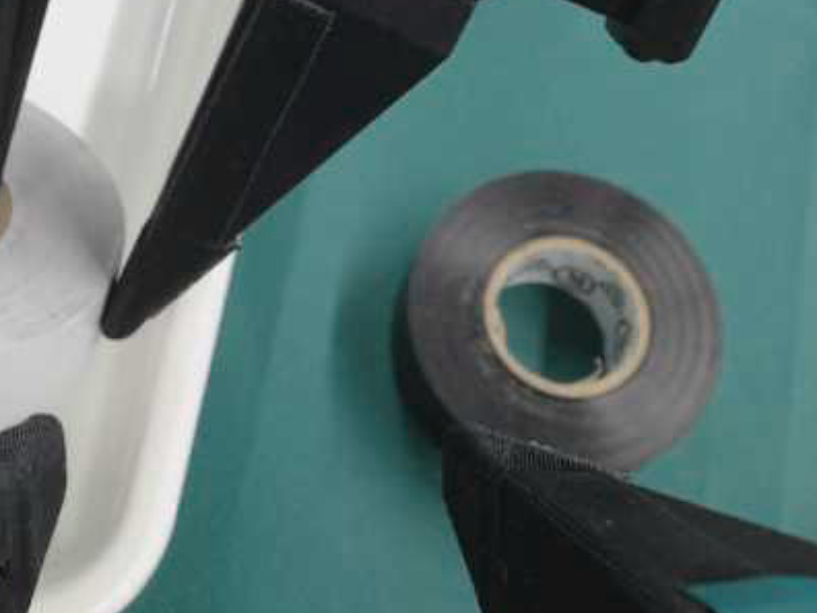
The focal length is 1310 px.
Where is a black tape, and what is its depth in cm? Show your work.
Pixel: (456, 378)
Opposite edges: (406, 285), (720, 346)
Size in the image = sqrt((720 - 406)**2 + (346 - 285)**2) = 320 px
Actual size ~ 6.9 cm
Depth = focal length * actual size / size in the image = 1310 * 6.9 / 320 = 28.2 cm
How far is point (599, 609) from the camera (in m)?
0.108
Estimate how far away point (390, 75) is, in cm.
14.8
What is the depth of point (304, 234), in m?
0.297
